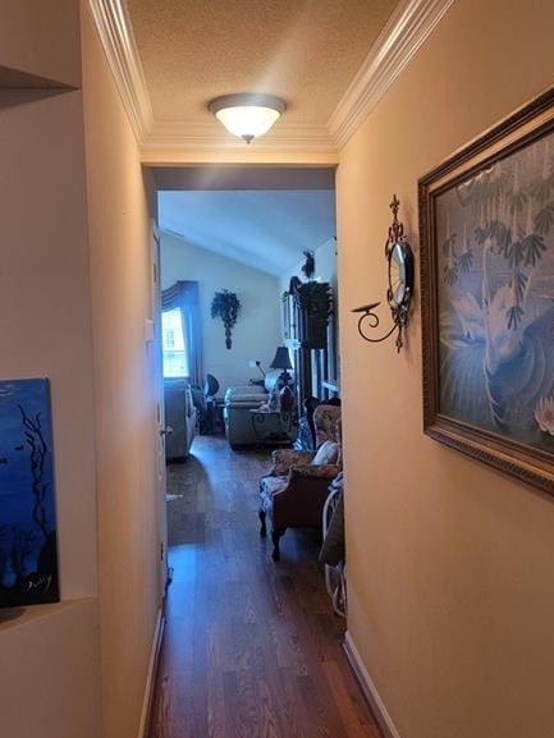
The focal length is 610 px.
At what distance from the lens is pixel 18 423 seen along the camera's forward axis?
4.33 feet

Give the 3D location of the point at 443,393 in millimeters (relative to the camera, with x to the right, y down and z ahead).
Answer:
(440, 63, 1620)

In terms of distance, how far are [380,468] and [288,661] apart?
3.89 feet

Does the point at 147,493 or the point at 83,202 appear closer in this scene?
the point at 83,202

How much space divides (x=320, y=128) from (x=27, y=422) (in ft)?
6.32

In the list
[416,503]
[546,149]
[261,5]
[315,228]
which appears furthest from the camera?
[315,228]

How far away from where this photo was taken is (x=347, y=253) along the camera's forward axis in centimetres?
272

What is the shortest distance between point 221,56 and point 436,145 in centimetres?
79

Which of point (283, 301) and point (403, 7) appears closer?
point (403, 7)

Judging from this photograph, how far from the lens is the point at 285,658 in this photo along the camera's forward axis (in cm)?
290

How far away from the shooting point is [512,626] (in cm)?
133

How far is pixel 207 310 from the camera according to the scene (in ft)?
32.8

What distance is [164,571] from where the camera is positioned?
11.6ft

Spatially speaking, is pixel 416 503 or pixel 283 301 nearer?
pixel 416 503

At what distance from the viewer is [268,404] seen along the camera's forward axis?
7.78 meters

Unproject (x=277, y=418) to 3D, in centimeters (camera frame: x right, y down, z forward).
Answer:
(0, 62, 772)

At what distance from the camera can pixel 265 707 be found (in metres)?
2.54

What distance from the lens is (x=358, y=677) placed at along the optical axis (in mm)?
2684

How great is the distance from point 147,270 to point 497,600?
2176mm

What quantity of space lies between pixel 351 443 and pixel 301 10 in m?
1.78

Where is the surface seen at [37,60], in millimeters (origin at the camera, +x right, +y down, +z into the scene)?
(-497, -642, 1247)

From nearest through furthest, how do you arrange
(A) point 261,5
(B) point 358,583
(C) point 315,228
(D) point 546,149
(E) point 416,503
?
(D) point 546,149 → (A) point 261,5 → (E) point 416,503 → (B) point 358,583 → (C) point 315,228

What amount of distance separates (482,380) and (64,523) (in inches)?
38.9
